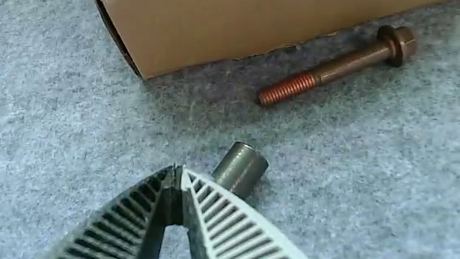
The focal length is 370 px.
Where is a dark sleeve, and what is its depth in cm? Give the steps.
Pixel: (241, 168)
Edge pixels: (223, 158), (258, 181)
Size in the image = sqrt((258 - 223)^2 + (181 - 158)^2) = 42 px
Actual size ≈ 1.7 cm
Distance = focal length * actual size / size in the image = 370 * 1.7 / 42 = 15.0 cm
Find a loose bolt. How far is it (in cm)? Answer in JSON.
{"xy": [336, 69], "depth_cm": 17.3}
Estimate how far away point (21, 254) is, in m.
0.166
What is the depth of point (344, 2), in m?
0.166
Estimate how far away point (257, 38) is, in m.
0.177
